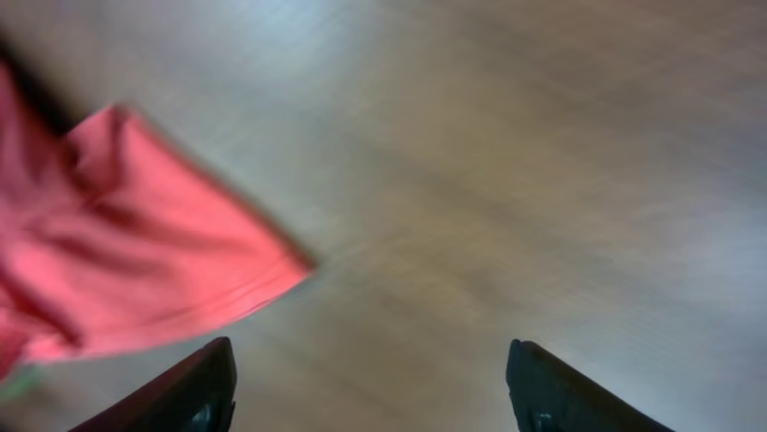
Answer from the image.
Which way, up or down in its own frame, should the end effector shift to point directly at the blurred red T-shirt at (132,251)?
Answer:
Down.
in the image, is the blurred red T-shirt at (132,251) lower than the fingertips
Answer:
No.
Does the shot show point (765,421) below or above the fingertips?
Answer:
Below.
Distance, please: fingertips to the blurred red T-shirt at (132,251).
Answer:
About 0.200m.
